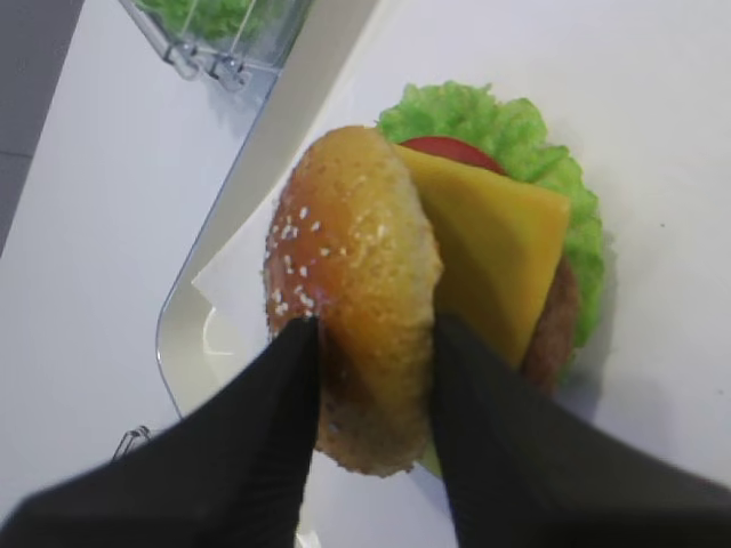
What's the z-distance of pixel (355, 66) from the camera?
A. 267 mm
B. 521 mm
A
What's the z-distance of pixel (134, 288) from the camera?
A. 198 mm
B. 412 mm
B
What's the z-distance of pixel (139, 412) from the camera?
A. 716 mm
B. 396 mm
B
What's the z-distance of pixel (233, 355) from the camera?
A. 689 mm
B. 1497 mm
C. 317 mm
C
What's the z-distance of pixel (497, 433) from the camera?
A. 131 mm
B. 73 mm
B
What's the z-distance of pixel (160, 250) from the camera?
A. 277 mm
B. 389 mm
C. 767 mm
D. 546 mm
B
